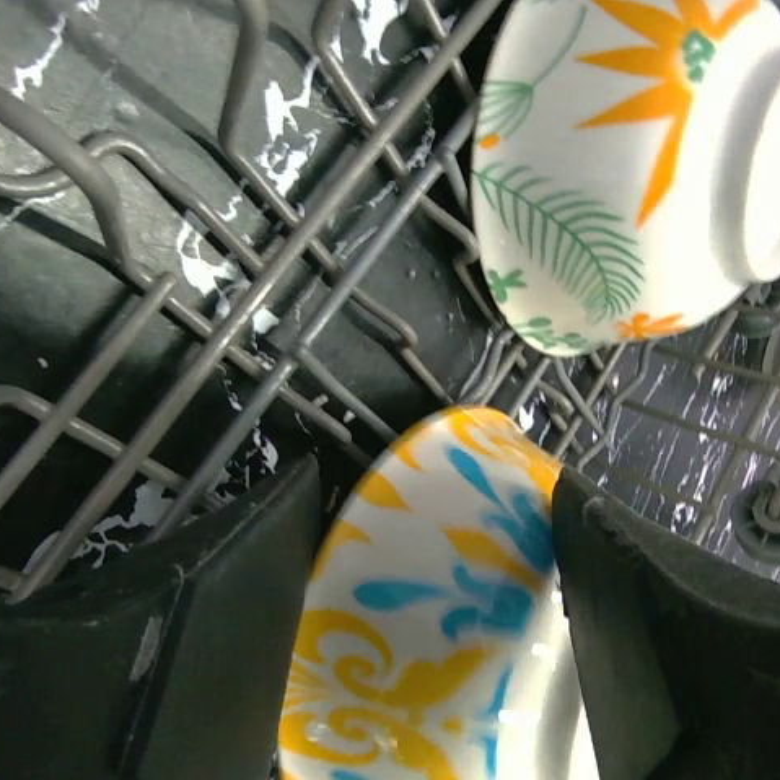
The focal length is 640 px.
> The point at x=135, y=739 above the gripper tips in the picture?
No.
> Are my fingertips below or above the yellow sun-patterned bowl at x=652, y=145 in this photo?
Below.
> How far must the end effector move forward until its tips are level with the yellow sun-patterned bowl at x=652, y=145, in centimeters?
Approx. 4.2 cm.
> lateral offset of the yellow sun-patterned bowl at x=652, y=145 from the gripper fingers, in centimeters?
4.6 cm right.
